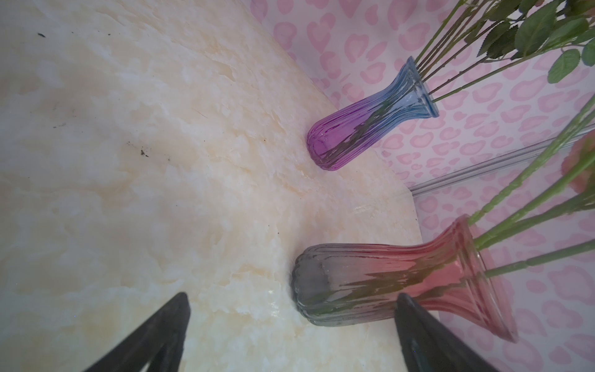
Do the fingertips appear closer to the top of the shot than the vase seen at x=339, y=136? no
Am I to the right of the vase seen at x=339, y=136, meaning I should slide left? no
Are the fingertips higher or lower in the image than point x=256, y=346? higher
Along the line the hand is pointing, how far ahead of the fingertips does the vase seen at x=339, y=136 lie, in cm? 34.0
